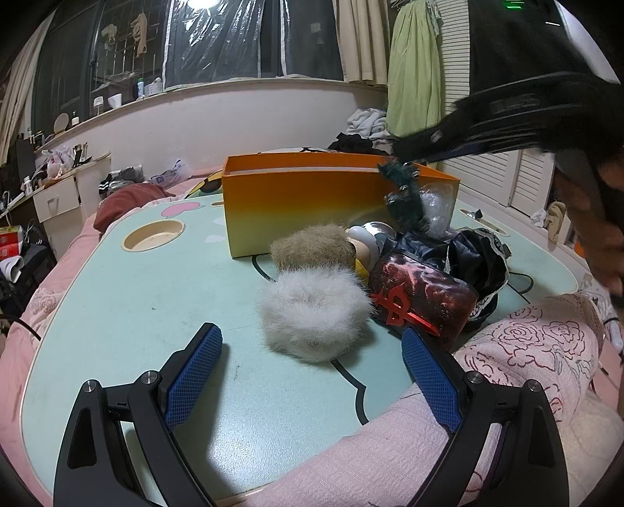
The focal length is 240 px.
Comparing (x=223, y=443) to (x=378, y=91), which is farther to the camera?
(x=378, y=91)

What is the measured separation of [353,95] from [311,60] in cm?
35.6

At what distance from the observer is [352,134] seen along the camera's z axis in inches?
51.10

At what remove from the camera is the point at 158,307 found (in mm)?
136

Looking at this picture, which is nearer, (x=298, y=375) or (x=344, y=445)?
(x=344, y=445)

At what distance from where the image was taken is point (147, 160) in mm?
1089

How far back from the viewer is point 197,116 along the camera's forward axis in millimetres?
1074

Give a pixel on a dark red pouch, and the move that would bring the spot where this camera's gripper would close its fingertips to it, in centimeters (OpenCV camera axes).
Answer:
(421, 296), offset (5.2, -1.8, -2.7)

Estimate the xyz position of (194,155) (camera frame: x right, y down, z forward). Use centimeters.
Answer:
(-67.8, -61.0, 119.0)

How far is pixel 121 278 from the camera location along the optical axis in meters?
0.157

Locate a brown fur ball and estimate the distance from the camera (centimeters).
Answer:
[312, 247], 13.0 centimeters

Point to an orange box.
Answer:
(312, 203)

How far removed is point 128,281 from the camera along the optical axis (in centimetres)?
15.5

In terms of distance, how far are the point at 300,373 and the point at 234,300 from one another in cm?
6.6

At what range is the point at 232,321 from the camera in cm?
13.2

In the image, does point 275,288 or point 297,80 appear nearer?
point 275,288

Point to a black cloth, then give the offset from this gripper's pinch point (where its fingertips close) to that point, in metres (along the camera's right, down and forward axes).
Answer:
(475,257), offset (0.083, -0.036, -0.030)

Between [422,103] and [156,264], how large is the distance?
1293 millimetres

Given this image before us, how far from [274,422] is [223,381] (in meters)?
0.032

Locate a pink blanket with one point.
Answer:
(526, 351)

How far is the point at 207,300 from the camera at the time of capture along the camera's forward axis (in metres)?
0.145

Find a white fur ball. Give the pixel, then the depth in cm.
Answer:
[316,316], 10.2 cm

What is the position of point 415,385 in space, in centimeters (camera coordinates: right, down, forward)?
(4.8, 5.6, 9.0)
